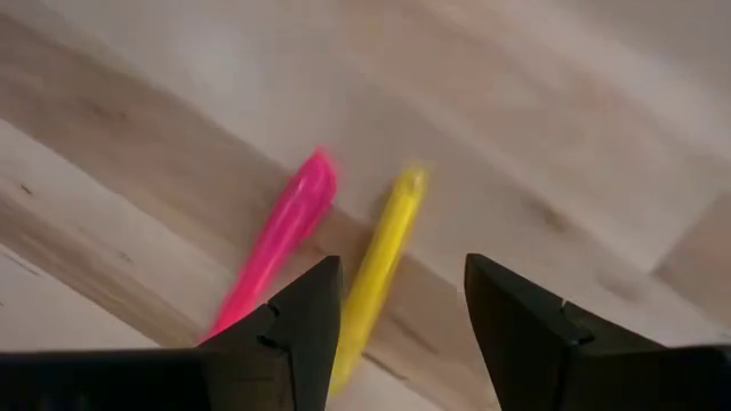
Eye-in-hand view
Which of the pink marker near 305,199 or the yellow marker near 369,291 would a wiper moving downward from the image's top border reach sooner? the pink marker
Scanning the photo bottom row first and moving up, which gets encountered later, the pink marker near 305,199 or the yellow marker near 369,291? the pink marker
